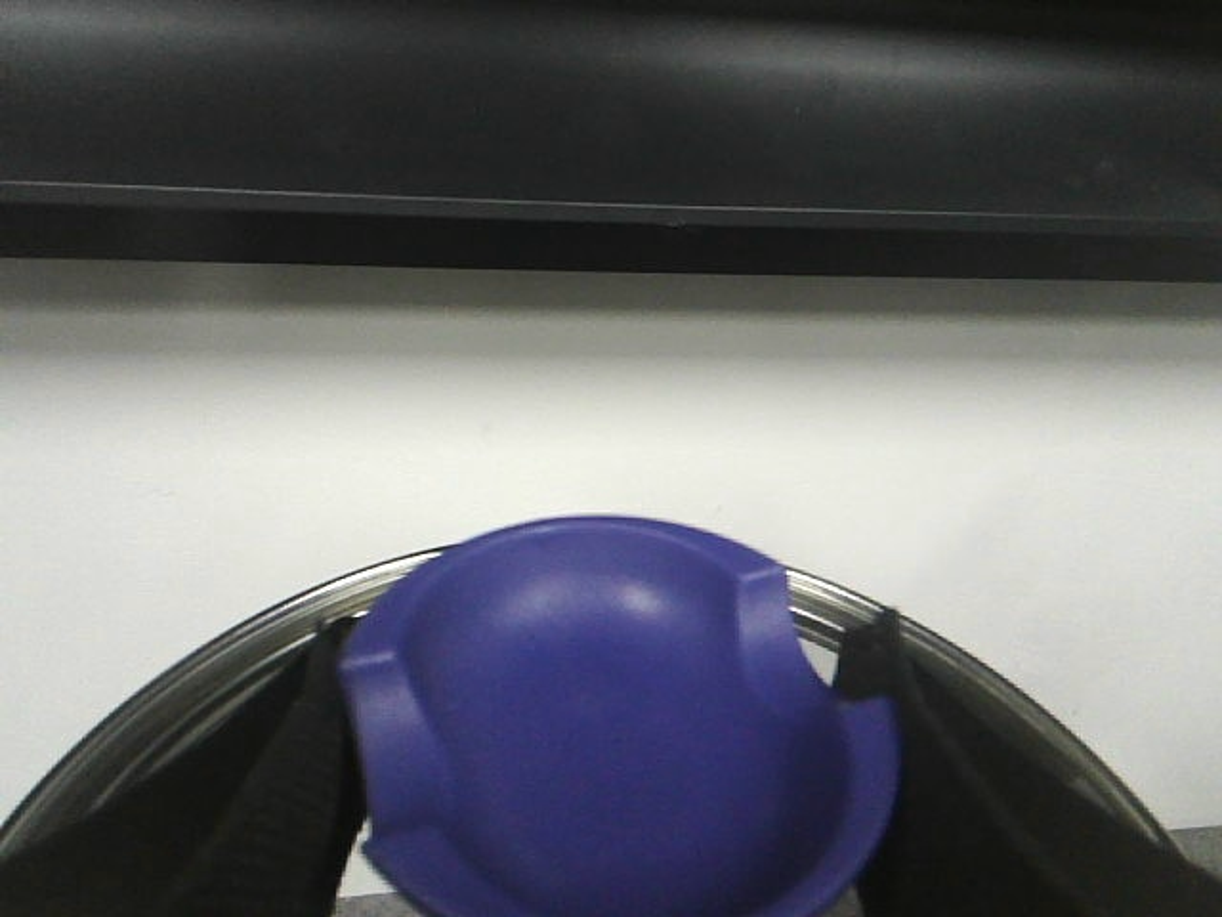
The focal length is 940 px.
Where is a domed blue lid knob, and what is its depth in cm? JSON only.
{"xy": [600, 730], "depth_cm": 11.1}
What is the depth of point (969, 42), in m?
0.35
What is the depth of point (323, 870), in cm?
9.3
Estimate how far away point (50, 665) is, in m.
0.39
